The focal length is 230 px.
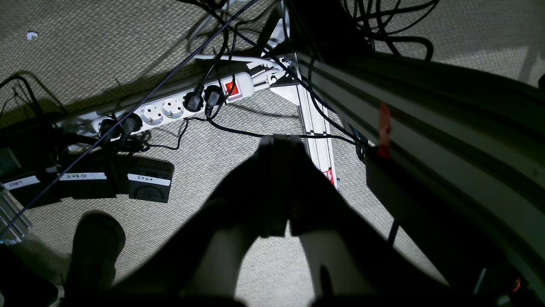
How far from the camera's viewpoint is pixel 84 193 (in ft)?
1.694

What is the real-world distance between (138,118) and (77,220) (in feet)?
1.282

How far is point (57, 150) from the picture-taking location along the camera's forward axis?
44.9 centimetres

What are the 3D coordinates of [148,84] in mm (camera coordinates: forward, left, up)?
(475, 264, 148)

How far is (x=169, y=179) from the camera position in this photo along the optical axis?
1.742 feet

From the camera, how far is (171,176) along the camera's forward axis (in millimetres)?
545

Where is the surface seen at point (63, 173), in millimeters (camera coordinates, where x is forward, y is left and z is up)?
(475, 444, -36)

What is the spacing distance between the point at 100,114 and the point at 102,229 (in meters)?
0.328

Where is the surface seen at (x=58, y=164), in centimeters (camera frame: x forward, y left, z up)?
(46.3, 44.3, -1.7)

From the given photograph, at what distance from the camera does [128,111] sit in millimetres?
432

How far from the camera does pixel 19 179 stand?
1.548 feet

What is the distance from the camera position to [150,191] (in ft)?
1.758

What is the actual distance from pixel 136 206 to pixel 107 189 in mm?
108

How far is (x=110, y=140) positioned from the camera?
1.525ft

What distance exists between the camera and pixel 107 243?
0.590 metres
